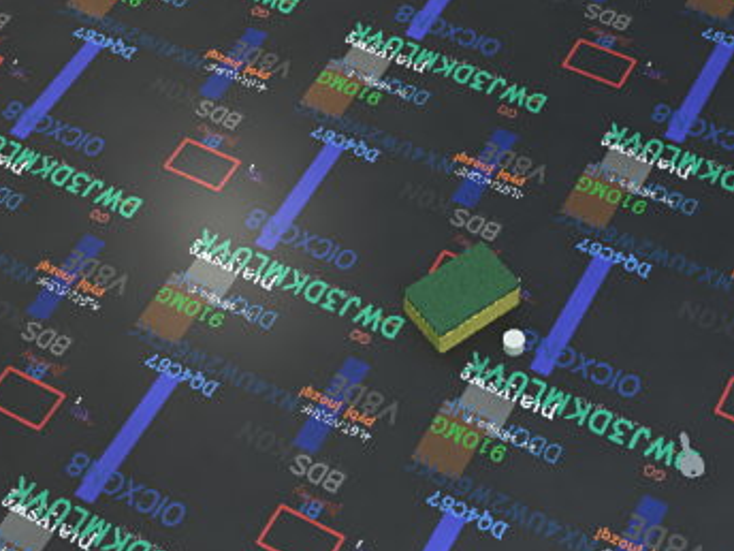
Give the depth of pixel [664, 242] relative to the camera. Measure in cm. Format: JSON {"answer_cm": 126}
Give the depth of pixel [33, 312] relative to the camera. Measure in cm. Format: JSON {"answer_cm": 128}
Give the depth of pixel [449, 334] relative to the camera. Measure in cm. Format: JSON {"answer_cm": 120}
